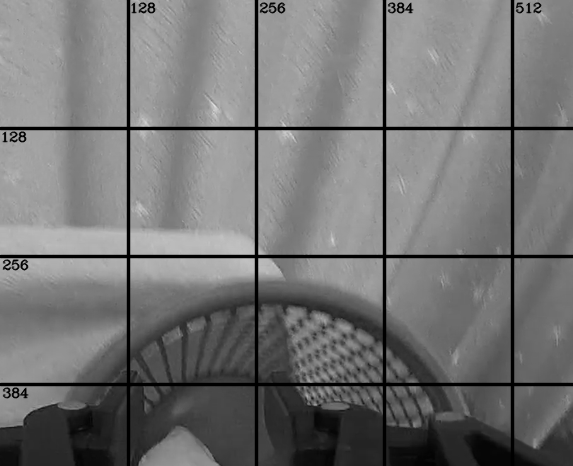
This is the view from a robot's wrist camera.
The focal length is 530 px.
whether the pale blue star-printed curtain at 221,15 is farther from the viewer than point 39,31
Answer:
yes
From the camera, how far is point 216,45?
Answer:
17.8 in
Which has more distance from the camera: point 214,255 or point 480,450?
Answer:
point 214,255
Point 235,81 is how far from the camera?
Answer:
18.5 in
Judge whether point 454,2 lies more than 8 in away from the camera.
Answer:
yes
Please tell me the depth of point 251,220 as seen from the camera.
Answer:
21.4 in
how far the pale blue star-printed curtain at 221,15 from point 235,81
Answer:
2.5 in
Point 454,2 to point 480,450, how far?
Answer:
17.8 in
